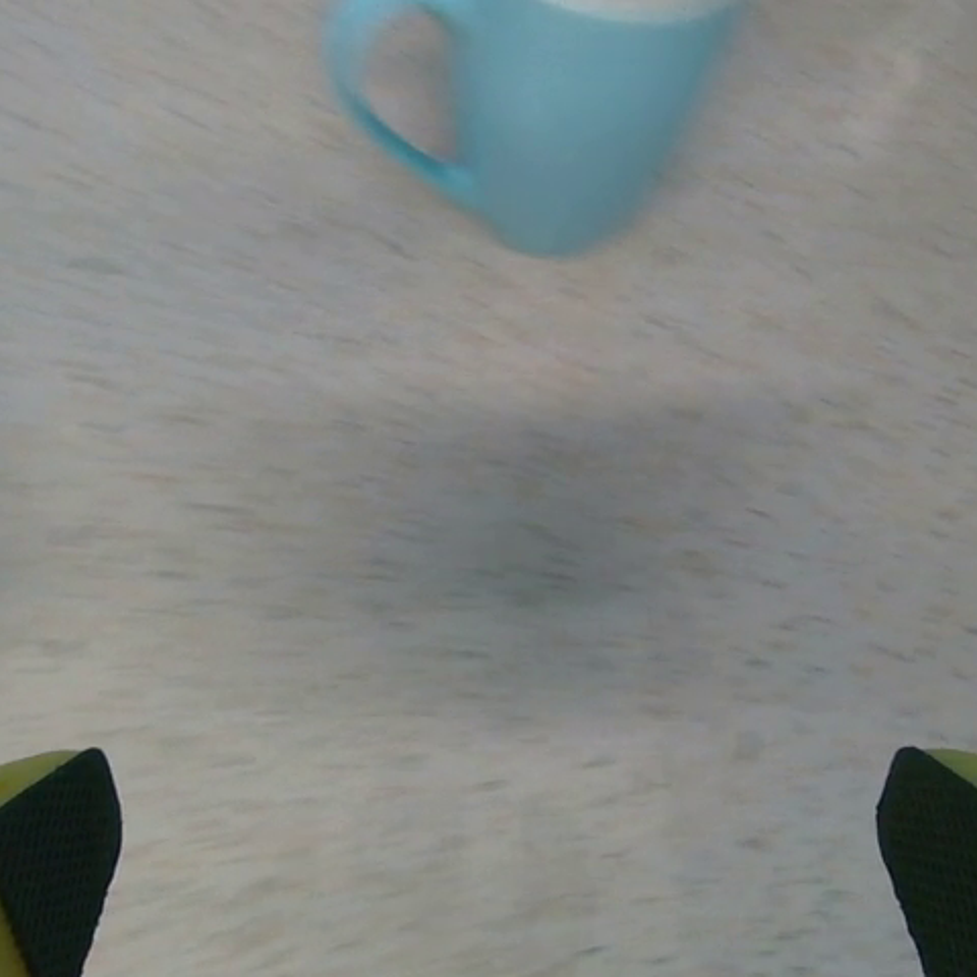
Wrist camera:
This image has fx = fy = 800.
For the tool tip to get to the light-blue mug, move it 0.02 m right, 0.08 m up and 0.16 m forward.
